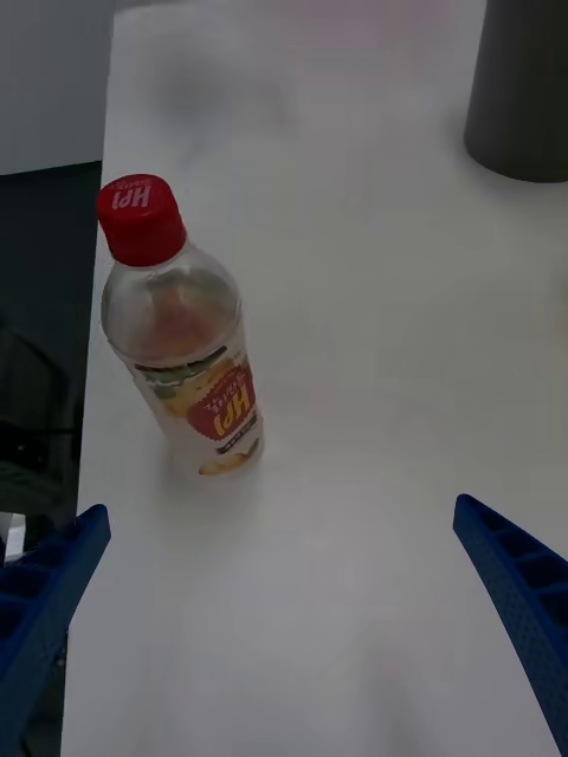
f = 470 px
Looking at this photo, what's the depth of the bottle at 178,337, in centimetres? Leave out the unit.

20.3

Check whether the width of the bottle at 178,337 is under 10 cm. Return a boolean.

true

